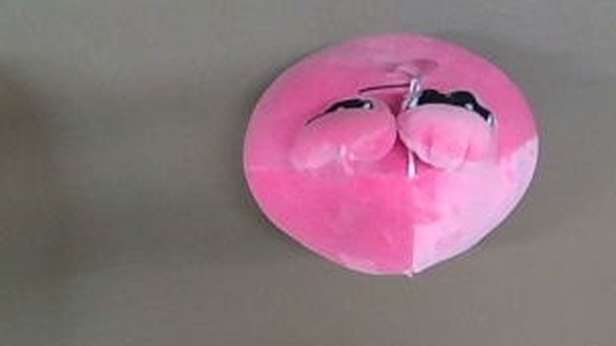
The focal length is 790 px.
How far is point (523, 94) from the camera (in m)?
0.583
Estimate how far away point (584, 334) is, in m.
0.607
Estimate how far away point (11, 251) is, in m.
0.603
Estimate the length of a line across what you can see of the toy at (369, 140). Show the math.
True size ≈ 17.2 cm
Opposite edges: (268, 90), (510, 211)
Apparent size = √((510 - 268)² + (211 - 90)²) = 271 px
